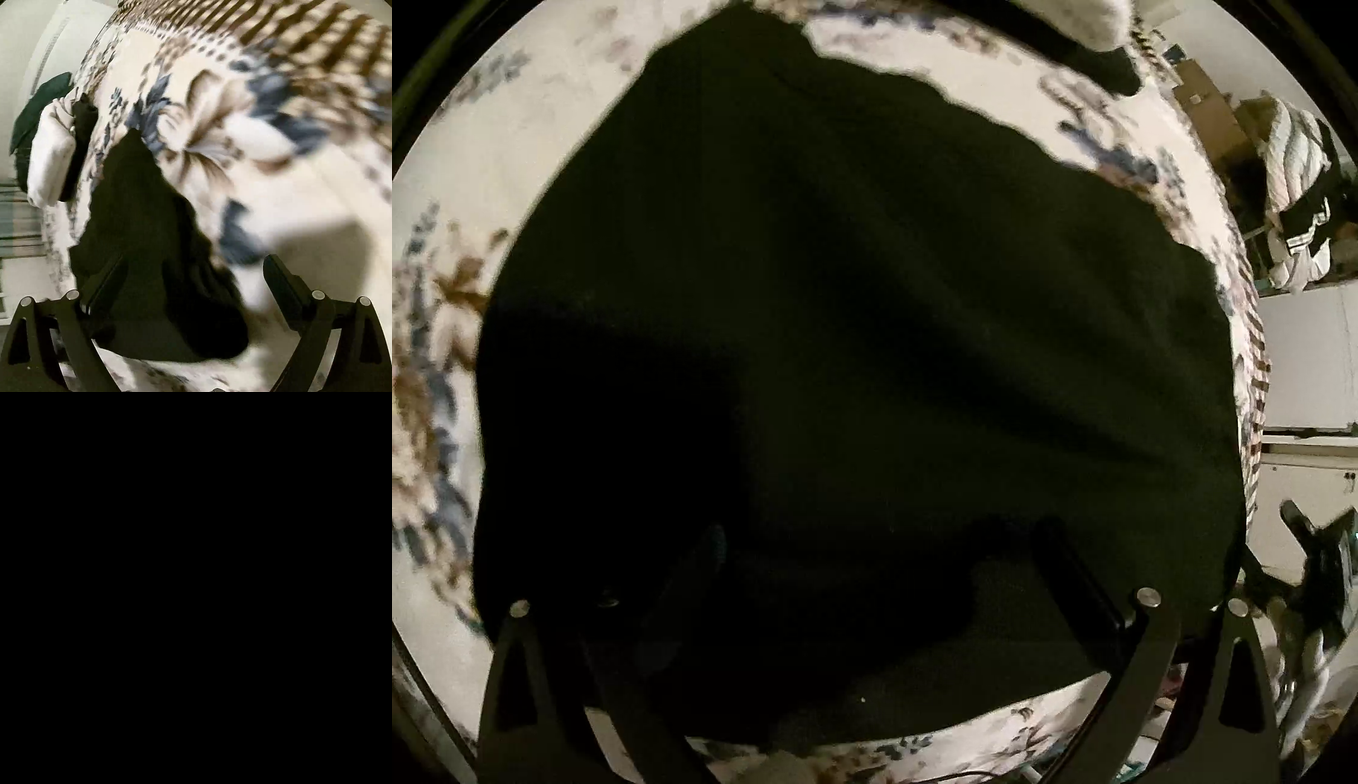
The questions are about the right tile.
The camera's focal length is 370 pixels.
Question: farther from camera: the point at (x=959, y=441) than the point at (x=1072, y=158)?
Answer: no

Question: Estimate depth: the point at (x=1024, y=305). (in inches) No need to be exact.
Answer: 5 in.

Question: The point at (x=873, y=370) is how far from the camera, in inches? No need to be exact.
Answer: About 4 in.

